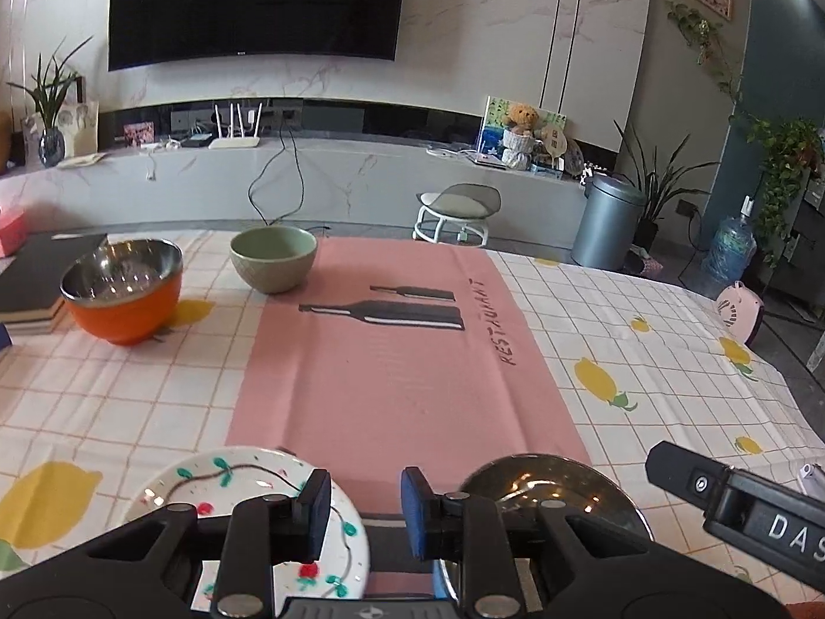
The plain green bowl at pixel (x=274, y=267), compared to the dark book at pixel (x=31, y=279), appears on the right side in the image.
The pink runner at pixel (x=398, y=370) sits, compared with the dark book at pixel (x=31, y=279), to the right in the photo.
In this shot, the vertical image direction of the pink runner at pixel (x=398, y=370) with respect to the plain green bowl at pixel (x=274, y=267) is down.
